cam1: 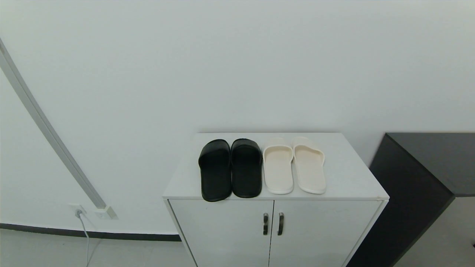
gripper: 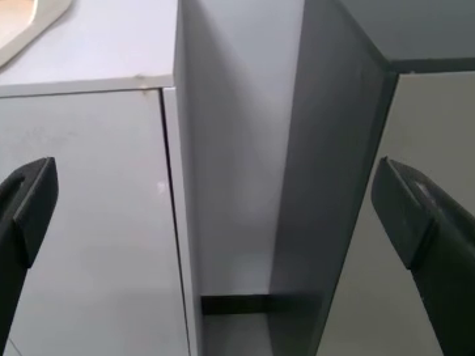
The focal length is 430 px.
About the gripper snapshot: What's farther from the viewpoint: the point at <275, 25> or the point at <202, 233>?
point at <202, 233>
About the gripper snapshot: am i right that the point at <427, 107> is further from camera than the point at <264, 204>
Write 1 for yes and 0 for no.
0
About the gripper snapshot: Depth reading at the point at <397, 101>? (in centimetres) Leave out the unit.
35
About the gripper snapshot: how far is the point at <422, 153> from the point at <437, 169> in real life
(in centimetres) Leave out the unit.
3
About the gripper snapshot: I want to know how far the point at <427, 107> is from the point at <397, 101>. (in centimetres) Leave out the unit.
3
